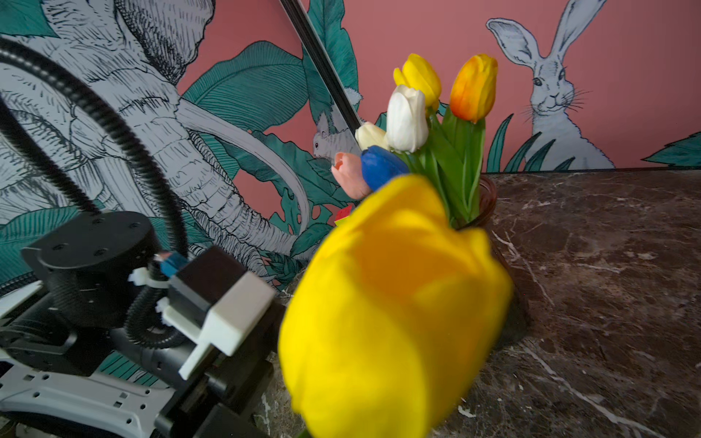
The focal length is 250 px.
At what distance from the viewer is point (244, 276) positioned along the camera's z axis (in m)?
0.12

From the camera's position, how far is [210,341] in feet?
0.33

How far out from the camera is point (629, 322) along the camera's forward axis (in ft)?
0.94

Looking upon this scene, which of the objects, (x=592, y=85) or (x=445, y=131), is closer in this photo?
(x=445, y=131)

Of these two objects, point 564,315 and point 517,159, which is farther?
point 517,159

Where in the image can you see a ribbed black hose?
(113,123)

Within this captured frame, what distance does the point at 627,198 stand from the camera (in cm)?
38.8

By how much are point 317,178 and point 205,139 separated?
330mm

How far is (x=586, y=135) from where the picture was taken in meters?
0.46

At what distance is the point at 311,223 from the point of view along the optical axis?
0.82 meters

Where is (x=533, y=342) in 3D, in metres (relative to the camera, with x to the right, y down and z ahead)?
(0.245, 0.144, 0.323)

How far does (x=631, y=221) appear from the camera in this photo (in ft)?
1.19

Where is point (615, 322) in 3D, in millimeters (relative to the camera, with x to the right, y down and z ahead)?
(324, 109, 294)

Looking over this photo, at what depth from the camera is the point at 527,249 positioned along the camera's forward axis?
0.42m

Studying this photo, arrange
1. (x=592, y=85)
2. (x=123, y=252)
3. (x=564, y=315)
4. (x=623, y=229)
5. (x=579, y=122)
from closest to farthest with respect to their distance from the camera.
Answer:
(x=123, y=252)
(x=564, y=315)
(x=623, y=229)
(x=592, y=85)
(x=579, y=122)

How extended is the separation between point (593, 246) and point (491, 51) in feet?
1.21

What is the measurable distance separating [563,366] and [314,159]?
720mm

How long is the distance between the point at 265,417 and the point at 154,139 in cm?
60.5
